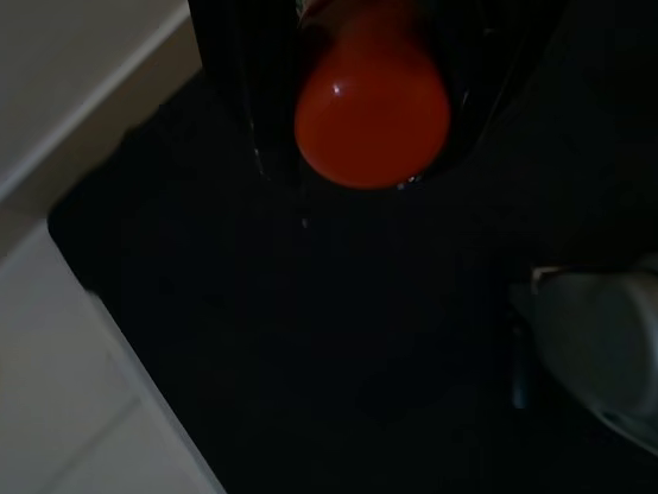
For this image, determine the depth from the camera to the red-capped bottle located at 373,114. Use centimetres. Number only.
6.9
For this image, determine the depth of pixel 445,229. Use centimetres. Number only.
33.5
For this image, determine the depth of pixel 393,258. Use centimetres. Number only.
34.0
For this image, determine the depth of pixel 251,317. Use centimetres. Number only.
35.6
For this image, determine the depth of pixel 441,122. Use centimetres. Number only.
7.2
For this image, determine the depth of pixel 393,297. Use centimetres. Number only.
33.7
